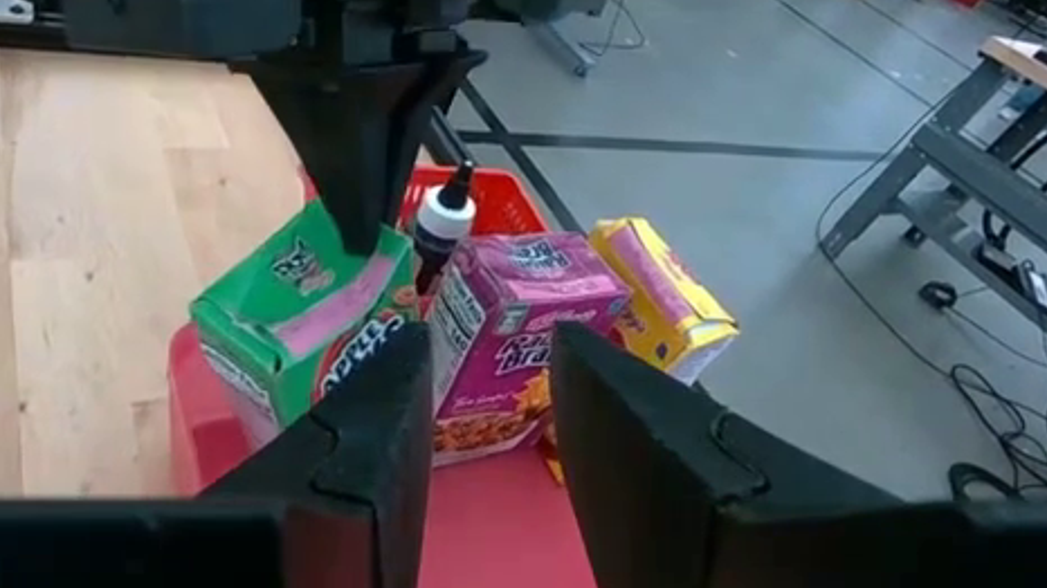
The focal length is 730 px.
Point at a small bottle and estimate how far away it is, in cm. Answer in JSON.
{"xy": [445, 209], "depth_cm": 37.1}
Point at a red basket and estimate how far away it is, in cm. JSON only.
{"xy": [506, 214], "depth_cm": 48.8}
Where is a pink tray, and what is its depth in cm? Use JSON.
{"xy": [506, 562], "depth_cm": 34.3}
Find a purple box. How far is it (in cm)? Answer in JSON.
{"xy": [526, 281], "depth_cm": 30.8}
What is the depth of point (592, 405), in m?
0.086
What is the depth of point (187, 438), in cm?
29.6
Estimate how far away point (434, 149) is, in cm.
58.1
